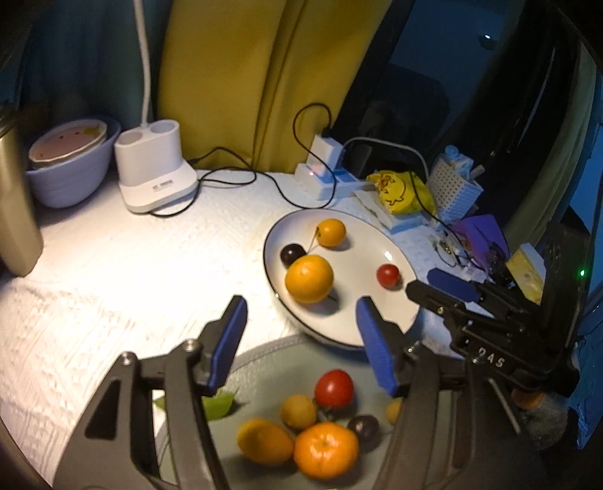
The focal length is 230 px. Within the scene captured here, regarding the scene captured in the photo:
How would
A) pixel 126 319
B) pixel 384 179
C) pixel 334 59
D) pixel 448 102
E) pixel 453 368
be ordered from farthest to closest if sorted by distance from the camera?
pixel 448 102, pixel 384 179, pixel 334 59, pixel 126 319, pixel 453 368

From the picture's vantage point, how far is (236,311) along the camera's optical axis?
0.100 meters

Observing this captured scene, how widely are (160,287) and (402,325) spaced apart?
228mm

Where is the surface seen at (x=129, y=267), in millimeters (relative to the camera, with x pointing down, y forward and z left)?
(23, 174, 162)

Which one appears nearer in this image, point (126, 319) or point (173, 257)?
point (126, 319)

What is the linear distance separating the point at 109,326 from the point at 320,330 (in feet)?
0.595

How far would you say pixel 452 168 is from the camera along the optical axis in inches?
14.92

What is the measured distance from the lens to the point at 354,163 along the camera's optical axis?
38.0 centimetres

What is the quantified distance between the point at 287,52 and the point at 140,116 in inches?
7.97

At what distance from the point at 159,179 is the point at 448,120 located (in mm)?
749

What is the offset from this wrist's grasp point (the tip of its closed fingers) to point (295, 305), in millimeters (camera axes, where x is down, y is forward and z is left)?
(20, 66, 4)

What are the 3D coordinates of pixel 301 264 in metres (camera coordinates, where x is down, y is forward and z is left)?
(0.017, 0.189, -0.001)

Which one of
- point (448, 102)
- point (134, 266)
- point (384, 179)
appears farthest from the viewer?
point (448, 102)

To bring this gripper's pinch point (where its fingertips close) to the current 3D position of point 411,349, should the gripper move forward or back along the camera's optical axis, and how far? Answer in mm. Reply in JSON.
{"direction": "back", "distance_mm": 59}

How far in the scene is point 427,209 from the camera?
36.1 centimetres

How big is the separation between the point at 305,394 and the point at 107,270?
0.208 m

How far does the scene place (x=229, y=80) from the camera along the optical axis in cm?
22.3

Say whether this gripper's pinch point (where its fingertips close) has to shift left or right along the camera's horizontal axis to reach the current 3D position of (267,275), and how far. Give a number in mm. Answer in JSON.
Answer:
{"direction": "left", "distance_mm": 26}

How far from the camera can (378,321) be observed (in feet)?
0.301

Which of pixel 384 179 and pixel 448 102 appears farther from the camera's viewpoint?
pixel 448 102

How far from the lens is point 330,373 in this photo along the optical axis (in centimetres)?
14.9

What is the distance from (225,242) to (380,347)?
198 millimetres

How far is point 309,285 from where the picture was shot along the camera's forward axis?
18.4 cm

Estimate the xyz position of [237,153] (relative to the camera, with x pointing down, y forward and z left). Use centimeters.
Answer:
(-14.2, 33.6, 9.9)

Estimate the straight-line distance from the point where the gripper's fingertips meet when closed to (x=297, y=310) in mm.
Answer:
67

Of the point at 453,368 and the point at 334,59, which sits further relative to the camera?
the point at 334,59

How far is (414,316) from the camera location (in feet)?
0.664
